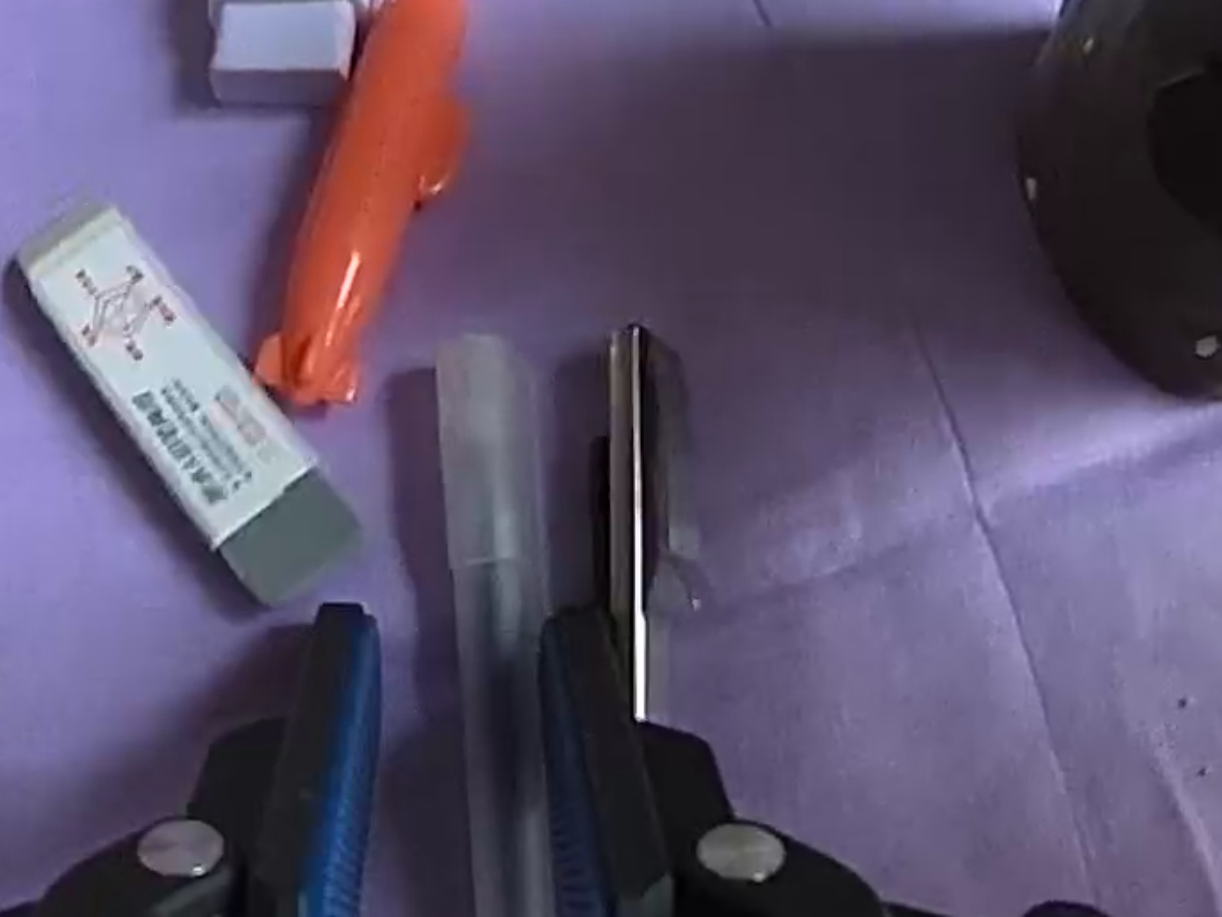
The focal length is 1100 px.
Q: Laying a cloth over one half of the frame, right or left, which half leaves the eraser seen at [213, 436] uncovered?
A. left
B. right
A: B
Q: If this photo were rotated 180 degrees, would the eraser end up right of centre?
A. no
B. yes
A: B
